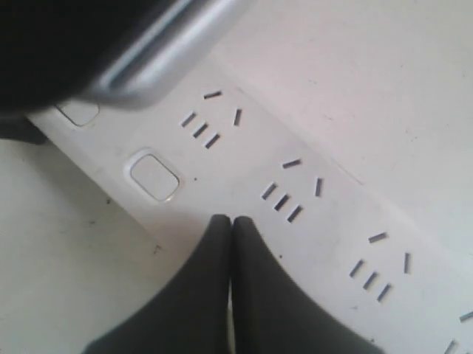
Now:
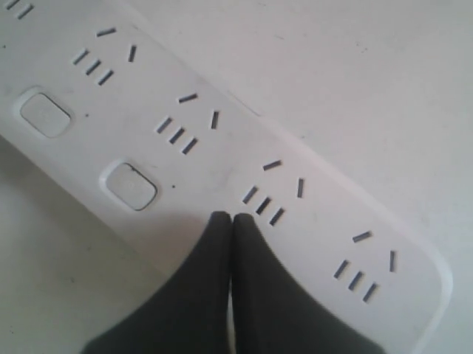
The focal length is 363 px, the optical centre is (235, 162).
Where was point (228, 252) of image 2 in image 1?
on the gripper
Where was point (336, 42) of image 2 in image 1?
[388, 125]
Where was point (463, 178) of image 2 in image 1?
out of view
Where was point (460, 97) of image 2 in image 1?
out of view
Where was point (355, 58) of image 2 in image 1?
[407, 144]
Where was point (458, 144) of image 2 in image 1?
out of view
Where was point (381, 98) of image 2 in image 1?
[432, 189]
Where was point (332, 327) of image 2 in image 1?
on the gripper
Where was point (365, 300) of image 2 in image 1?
out of view
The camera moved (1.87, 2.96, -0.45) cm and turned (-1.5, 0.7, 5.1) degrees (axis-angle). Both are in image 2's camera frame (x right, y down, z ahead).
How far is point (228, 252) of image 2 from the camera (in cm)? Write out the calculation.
Same point in image 1: it moves with the camera, so can't triangulate
Depth ≈ 9.9 cm
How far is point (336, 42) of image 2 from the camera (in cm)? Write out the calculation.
Same point in image 1: (388, 125)
Lens distortion: small
Corrected for the turn = (388, 125) rotated by (1.5, -0.7, -5.1) degrees = (379, 102)
Shift in y = 102 − 42 = 60 px
Pixels from centre = 102 − 162 = -60 px
Depth = (focal length × move down − pixels from centre × move ahead) ÷ shift = (363 × 2.96 − (-60) × (-0.45)) ÷ 60 = (1074.48 − 27) ÷ 60 = 1047.48 ÷ 60 = 17.5 cm
